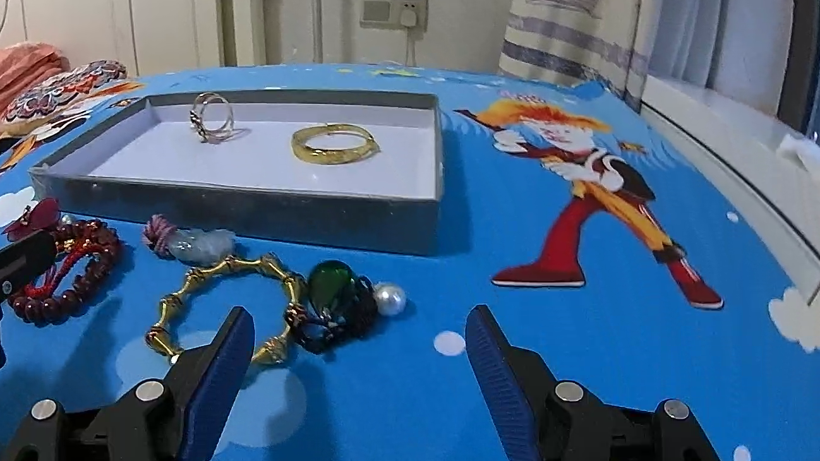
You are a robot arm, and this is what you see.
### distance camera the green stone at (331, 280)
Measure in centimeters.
16.8

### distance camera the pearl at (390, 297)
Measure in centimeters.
15.7

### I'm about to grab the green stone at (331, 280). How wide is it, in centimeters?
1.9

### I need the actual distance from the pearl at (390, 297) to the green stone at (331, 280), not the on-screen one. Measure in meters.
0.028

